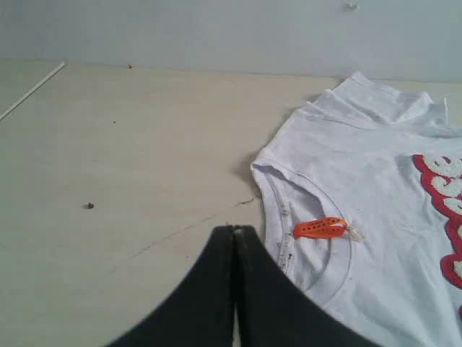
Operator: Relative to where the hand is now, is the white T-shirt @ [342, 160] left or right?
Robot: right
Operator: Need the left-right offset of the orange tag wrt the fingertips. Measure in centimetres. Don't use digits.
Robot: nine centimetres right
